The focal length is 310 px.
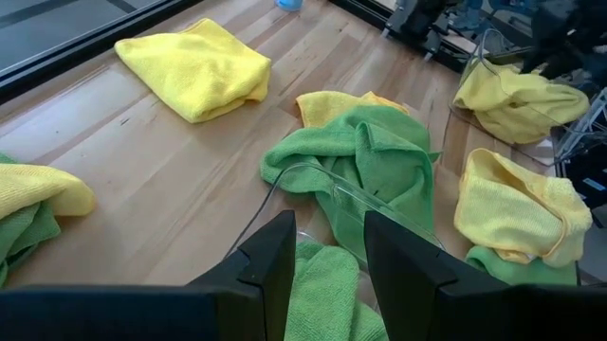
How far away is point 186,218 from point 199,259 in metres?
0.048

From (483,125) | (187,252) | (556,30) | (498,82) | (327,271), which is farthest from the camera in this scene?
(483,125)

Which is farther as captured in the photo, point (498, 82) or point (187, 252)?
point (498, 82)

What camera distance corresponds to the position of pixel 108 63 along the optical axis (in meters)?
0.414

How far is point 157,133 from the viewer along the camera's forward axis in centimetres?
37.8

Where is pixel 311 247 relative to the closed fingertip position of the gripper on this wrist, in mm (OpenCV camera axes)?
(-4, 62, 223)

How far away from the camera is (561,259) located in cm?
37.9

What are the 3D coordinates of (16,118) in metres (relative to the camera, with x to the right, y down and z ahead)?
(-0.319, -0.060, 0.335)

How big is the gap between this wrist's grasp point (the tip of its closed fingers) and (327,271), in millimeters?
179

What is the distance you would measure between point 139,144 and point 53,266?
152mm

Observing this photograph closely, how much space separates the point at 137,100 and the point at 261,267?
40.6 cm

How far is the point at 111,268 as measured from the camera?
0.283m

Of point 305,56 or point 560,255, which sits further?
point 305,56

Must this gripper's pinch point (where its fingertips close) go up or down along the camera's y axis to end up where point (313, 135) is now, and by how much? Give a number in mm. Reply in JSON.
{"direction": "up", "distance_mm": 68}

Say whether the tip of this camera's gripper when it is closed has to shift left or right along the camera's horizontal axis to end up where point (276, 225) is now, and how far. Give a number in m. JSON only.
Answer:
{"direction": "left", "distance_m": 0.019}

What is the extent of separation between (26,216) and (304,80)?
0.400 metres

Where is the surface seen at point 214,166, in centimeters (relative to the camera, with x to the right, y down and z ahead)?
(-11.1, -0.8, 37.5)

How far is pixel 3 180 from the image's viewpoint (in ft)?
0.735

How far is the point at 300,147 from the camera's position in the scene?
0.382 metres

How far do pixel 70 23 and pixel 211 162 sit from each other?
183.3 cm

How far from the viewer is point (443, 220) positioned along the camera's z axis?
430 mm

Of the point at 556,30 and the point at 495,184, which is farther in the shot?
the point at 556,30

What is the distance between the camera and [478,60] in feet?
1.800

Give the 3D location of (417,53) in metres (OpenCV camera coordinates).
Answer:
(0.249, -0.266, 0.678)

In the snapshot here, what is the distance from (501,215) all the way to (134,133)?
0.468 metres

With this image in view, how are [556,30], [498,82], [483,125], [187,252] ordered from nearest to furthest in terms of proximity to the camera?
[187,252] < [556,30] < [498,82] < [483,125]

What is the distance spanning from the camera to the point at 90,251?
28.6 centimetres
